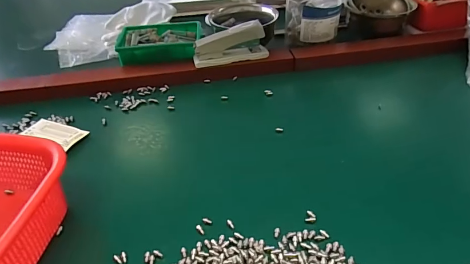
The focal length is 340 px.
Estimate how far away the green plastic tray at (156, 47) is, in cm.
60.7
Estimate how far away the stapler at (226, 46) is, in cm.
55.2
